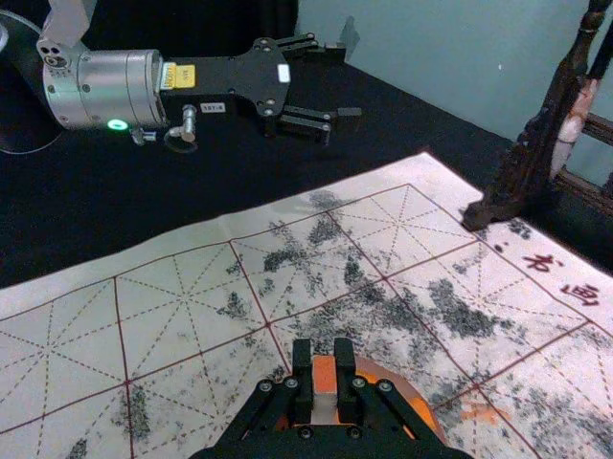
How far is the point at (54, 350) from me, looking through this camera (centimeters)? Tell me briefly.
The point at (54, 350) sits 26.4cm from the camera.

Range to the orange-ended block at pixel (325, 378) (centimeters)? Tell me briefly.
Along the camera's viewing axis, the orange-ended block at pixel (325, 378) is 14.1cm out.

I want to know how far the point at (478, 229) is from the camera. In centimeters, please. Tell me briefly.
The distance from the camera to the point at (478, 229) is 33.2cm.

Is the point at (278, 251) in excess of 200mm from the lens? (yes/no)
Yes.

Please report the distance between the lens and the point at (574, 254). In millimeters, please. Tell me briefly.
The estimated depth of the point at (574, 254) from the camera is 303mm.

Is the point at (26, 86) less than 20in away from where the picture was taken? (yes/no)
Yes.

